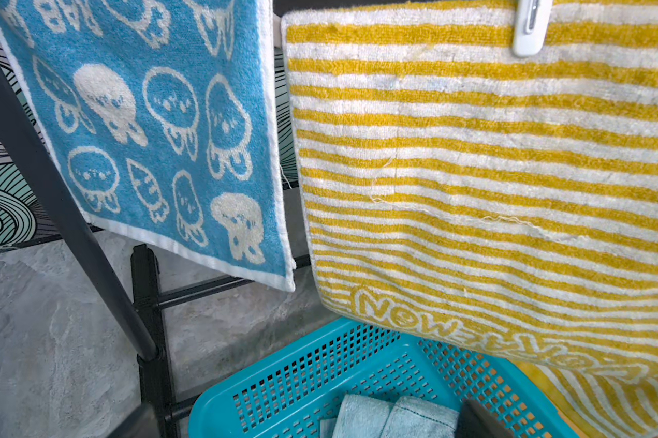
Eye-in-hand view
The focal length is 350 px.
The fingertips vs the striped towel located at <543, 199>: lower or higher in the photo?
lower
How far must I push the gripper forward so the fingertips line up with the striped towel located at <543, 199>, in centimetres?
12
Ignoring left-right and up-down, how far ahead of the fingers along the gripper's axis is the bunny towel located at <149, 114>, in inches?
8
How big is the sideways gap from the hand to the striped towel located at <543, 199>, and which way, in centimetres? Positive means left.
-14
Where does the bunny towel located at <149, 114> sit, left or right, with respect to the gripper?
left
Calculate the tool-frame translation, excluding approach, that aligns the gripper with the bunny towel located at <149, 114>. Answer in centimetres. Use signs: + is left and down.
12, -3
